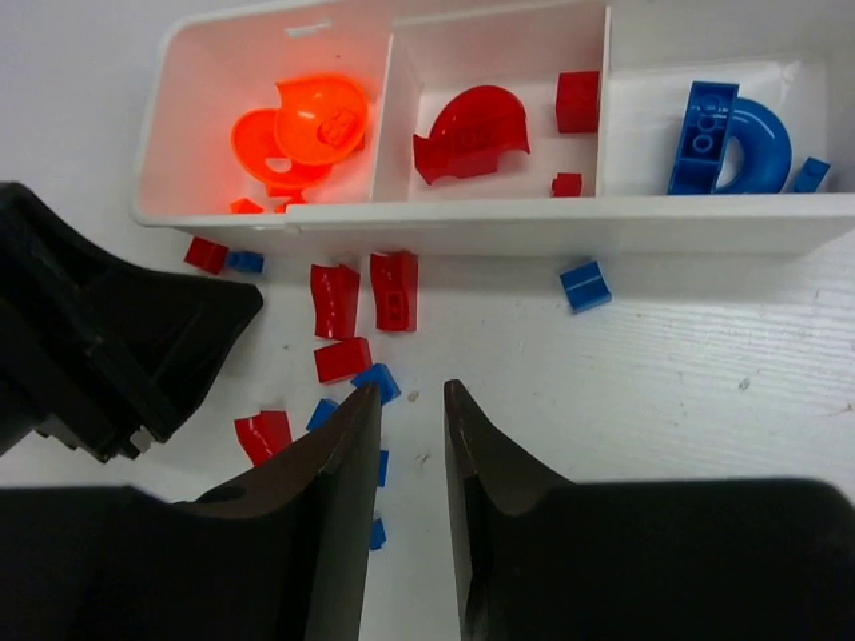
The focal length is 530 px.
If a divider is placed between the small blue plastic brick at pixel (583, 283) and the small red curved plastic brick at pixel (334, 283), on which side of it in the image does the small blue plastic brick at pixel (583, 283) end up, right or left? right
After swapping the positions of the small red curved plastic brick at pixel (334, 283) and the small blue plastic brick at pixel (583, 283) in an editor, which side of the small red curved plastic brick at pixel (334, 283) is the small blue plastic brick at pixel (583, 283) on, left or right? left
